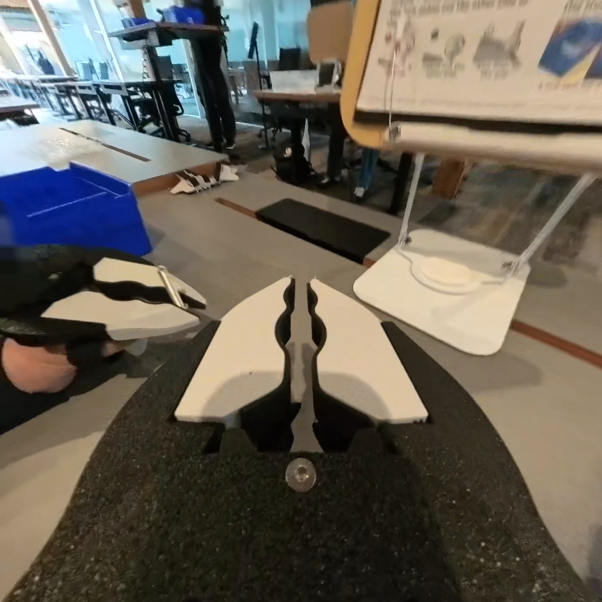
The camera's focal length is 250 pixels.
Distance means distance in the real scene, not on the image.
How far is the spot at pixel (182, 23) from the spot at pixel (328, 99)? about 6.6 feet
Where along the depth axis is the spot at pixel (0, 17), counting from the camera? about 12.9 feet
Say which is more distant from the camera: the spot at pixel (352, 381) or the spot at pixel (96, 393). the spot at pixel (96, 393)
Is the spot at pixel (240, 70) more remote from the camera than the spot at pixel (182, 23)? yep
